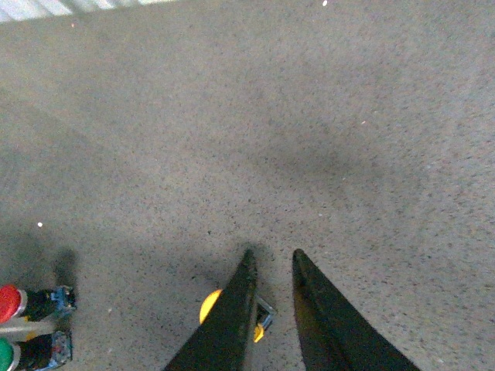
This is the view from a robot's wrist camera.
What distance is the red-capped button from the robot's fingertips?
=> Close to 34.5 cm.
